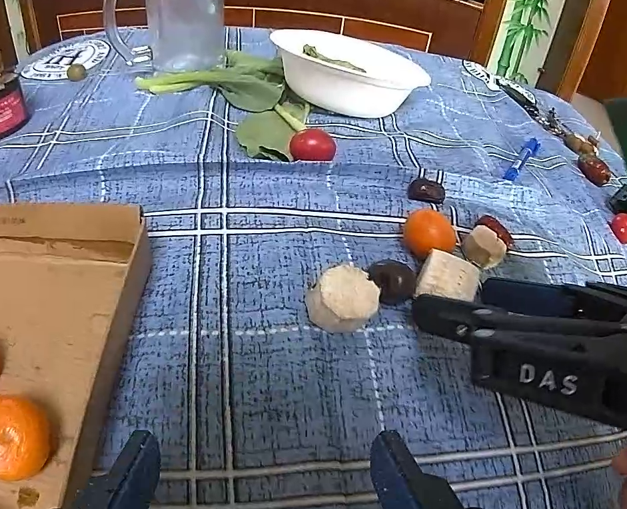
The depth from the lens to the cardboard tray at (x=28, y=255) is 8.1 inches.
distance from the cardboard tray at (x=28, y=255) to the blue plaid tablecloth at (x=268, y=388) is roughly 6.6 inches
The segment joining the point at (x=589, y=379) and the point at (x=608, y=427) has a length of 5.6 inches.
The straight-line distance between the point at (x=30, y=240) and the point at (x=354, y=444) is 8.3 inches.
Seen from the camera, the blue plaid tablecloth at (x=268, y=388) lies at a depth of 6.9 inches.
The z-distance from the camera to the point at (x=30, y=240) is 7.9 inches.
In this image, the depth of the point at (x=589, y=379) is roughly 4.0 inches.
